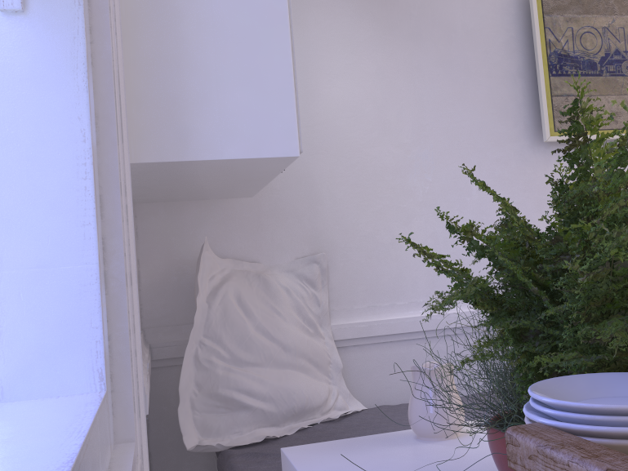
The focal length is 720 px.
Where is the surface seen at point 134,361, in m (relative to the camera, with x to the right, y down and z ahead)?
(-0.34, 0.24, 1.38)

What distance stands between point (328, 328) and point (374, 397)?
1.01 ft

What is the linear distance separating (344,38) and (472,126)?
0.59 m

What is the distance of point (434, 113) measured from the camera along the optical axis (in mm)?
2730

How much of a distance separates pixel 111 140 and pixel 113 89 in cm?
10

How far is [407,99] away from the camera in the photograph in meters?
2.71

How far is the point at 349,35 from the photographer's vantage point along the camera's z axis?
268 cm

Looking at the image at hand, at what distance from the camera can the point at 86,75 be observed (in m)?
1.25

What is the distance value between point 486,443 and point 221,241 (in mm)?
1371

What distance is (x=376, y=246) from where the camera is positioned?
265cm

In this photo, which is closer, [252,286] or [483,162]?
[252,286]

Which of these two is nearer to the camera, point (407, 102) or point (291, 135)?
point (291, 135)

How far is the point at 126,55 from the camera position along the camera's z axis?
1.57 meters

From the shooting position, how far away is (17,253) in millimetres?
1205

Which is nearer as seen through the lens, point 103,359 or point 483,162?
point 103,359

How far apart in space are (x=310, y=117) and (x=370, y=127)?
23 centimetres

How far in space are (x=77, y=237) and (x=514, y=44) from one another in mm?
2126

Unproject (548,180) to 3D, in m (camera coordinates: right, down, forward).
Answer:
(0.26, -0.06, 0.79)

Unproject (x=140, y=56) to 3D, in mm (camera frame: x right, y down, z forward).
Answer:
(-376, -388, 1577)

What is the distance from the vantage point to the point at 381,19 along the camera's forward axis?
271cm

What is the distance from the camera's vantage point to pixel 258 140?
1.62 m

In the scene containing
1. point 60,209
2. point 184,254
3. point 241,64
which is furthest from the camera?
point 184,254

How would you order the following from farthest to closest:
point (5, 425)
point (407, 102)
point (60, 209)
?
point (407, 102) → point (60, 209) → point (5, 425)
